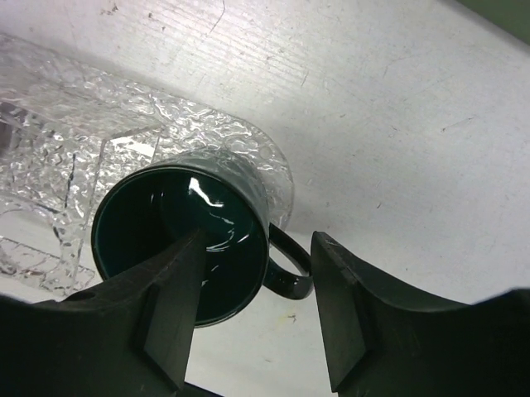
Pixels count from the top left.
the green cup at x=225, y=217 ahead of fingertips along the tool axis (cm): 6
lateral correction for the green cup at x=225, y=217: left
